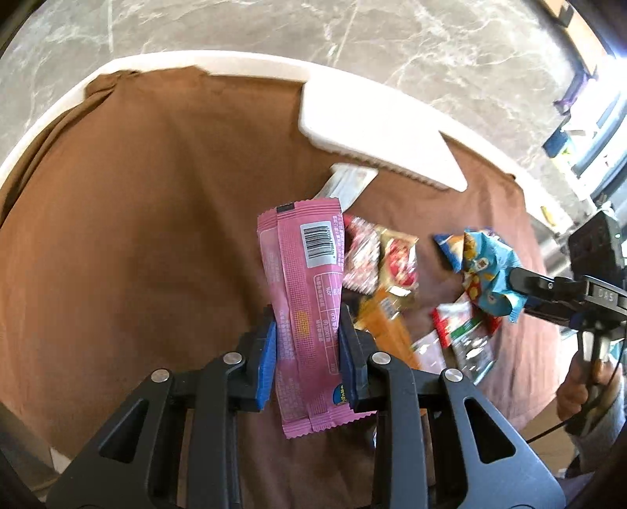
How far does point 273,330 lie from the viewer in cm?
10.8

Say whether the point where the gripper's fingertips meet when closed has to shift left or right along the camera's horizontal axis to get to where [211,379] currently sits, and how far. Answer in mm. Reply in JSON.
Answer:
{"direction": "left", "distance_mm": 33}

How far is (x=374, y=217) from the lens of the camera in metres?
0.274

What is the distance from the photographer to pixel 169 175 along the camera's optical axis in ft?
0.737

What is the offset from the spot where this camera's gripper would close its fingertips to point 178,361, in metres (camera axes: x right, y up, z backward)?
(-0.099, -0.051, -0.025)

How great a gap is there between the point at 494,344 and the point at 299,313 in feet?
0.969

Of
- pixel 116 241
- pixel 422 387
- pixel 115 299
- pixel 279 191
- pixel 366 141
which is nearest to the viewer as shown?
pixel 422 387

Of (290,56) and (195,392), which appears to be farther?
(290,56)

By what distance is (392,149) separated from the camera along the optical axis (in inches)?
12.34

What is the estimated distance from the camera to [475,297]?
0.151 meters

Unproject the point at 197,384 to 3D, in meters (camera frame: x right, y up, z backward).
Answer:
(-0.041, -0.051, -0.076)

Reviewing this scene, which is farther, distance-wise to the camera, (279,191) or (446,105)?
(446,105)

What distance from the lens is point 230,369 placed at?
79mm

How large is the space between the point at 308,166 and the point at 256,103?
0.519 ft

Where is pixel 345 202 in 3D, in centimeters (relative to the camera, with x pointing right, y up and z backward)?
(3.8, 4.7, -22.7)

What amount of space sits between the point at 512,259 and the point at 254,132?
1.039ft

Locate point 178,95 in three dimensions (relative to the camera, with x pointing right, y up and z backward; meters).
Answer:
(-0.203, 0.250, -0.289)

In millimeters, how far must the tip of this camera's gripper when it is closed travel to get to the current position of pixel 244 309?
77

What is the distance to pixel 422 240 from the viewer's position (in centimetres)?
28.1

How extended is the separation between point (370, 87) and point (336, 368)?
1.502 feet

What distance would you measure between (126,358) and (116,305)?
0.046 meters

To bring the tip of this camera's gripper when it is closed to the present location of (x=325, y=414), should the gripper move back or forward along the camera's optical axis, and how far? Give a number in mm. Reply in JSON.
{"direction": "back", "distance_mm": 29}

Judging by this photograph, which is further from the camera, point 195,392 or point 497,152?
point 497,152

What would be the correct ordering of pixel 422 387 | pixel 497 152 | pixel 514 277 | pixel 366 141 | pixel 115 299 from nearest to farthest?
pixel 422 387
pixel 514 277
pixel 115 299
pixel 366 141
pixel 497 152

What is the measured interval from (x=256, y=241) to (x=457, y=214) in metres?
0.318

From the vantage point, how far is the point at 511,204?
434mm

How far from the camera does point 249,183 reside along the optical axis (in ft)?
0.809
